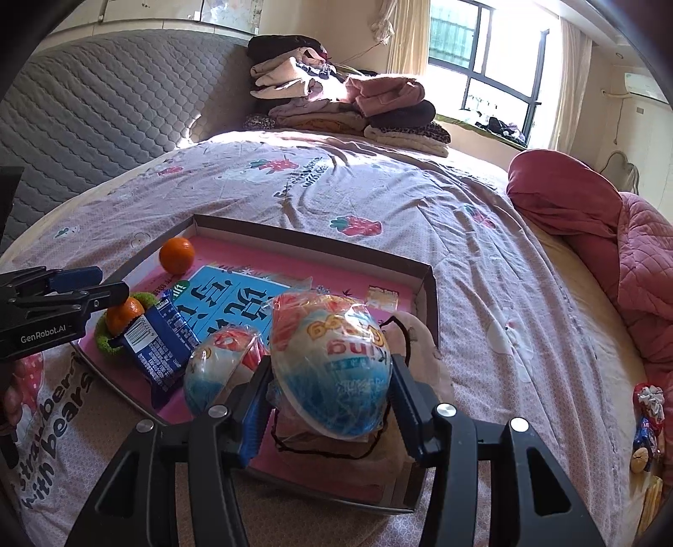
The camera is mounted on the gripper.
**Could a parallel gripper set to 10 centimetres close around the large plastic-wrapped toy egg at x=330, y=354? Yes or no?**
yes

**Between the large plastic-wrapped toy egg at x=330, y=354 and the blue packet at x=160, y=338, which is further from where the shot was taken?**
the blue packet

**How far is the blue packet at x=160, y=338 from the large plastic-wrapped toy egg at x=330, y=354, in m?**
0.13 metres

